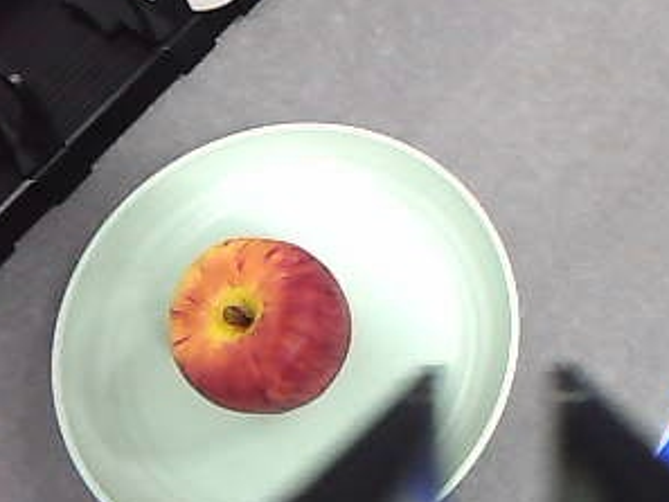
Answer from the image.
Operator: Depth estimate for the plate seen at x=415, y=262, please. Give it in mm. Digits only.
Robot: 470
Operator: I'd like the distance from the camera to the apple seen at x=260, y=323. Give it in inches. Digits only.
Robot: 16.2
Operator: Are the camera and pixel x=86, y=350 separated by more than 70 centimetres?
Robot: no
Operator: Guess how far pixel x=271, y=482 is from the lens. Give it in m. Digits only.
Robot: 0.454
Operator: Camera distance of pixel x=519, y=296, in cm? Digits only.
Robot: 46.8
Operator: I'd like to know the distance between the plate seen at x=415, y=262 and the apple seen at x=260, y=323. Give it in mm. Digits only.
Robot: 91
